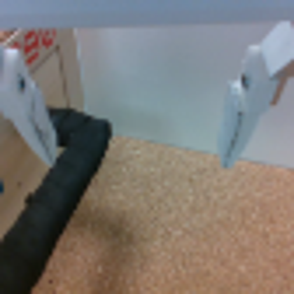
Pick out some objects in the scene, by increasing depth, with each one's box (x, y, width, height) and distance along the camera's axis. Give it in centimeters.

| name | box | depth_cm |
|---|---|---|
| black foam tube | [0, 108, 112, 186] | 22.2 |
| wooden box | [0, 28, 84, 210] | 34.6 |

